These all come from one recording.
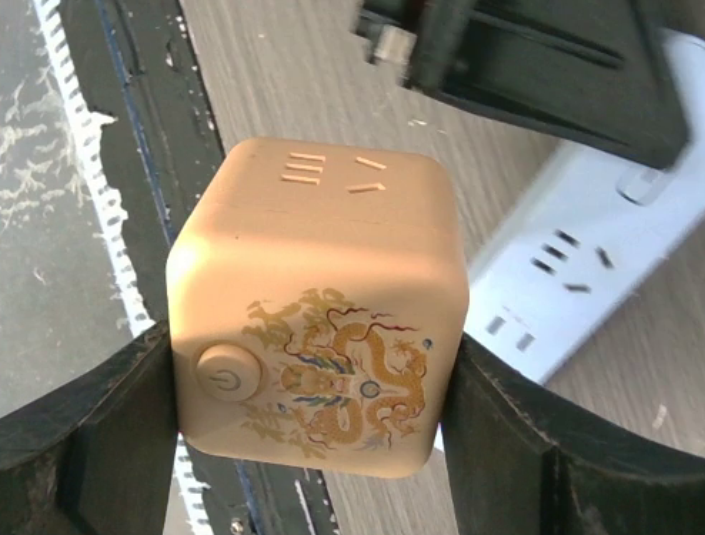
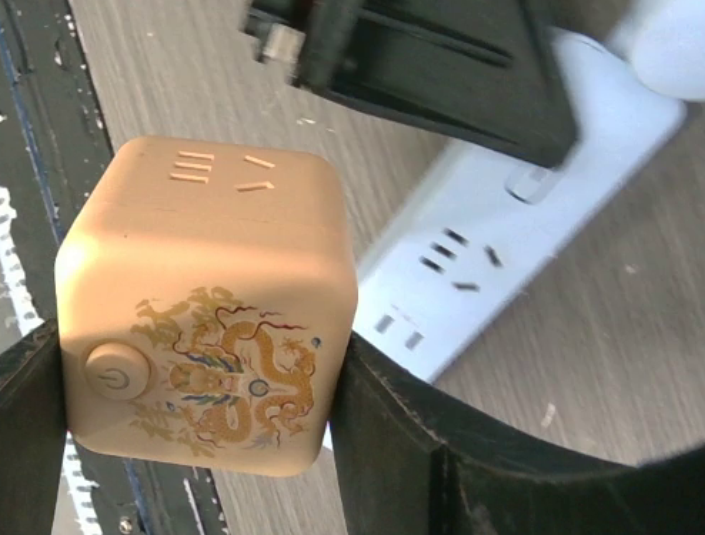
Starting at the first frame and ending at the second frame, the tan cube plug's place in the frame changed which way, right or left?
left
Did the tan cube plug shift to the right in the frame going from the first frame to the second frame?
no
